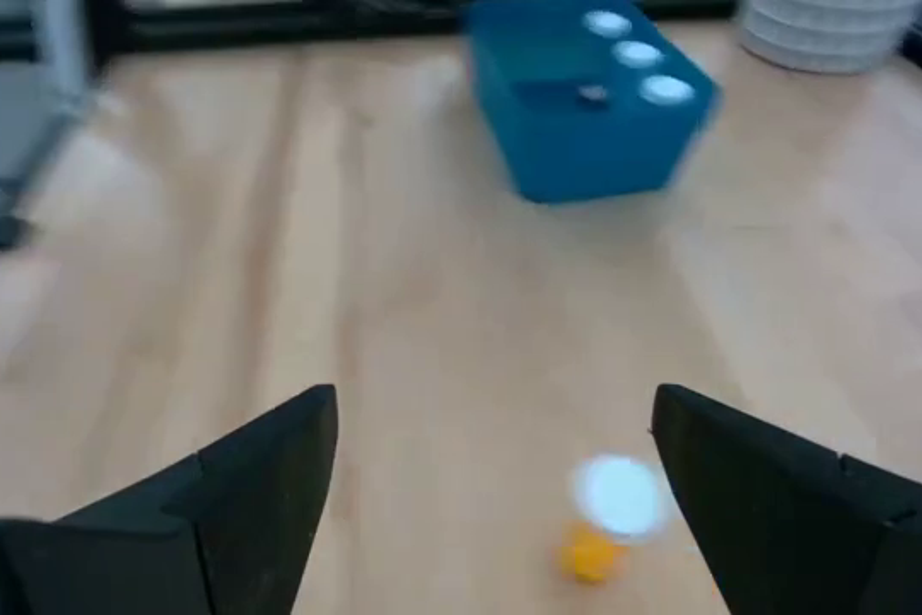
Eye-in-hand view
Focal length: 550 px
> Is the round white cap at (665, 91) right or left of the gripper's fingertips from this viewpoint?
right
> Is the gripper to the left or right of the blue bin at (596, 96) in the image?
left
